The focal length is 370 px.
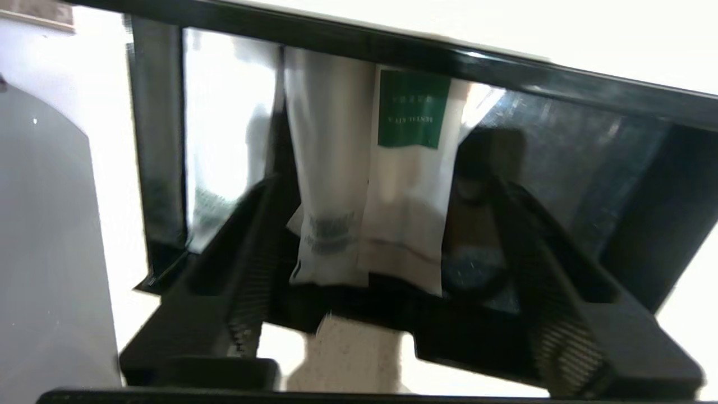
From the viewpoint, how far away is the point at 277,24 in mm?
119

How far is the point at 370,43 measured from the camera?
11.5cm
